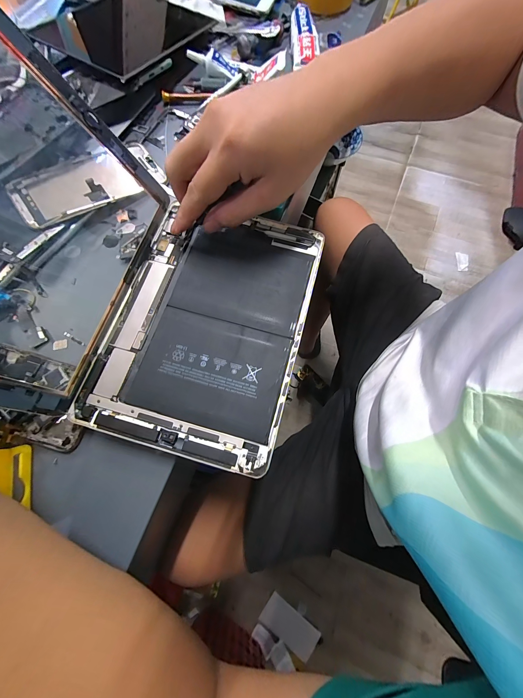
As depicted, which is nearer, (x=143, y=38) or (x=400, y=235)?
(x=143, y=38)

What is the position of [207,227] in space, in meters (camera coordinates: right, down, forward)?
(-0.051, -0.115, 0.249)

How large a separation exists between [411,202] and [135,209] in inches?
52.42

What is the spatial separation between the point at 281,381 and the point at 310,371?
0.771 meters

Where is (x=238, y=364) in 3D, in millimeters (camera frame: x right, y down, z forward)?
(-20, 14, 229)

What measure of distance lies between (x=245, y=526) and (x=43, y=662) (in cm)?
27.3

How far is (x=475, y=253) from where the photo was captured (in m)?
1.132

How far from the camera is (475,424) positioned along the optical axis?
22.3cm

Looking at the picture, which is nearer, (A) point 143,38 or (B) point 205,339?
(B) point 205,339

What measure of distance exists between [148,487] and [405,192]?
1505mm

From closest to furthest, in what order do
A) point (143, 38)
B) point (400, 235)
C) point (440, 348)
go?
point (440, 348) < point (143, 38) < point (400, 235)

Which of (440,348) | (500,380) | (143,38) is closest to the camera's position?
(500,380)

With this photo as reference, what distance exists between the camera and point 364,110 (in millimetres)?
209

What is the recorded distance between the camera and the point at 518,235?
41.9 centimetres

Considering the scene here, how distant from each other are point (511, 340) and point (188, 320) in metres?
0.273

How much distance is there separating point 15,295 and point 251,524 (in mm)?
396

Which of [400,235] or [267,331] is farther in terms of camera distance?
[400,235]

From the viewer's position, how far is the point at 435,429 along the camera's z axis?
0.277 meters

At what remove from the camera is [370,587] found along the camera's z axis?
0.789m

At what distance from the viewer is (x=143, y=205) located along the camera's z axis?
30.2 centimetres

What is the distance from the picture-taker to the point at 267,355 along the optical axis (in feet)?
0.762

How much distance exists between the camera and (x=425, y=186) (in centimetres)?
122.7

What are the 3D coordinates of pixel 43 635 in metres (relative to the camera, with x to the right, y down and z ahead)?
(-0.110, 0.145, 0.133)
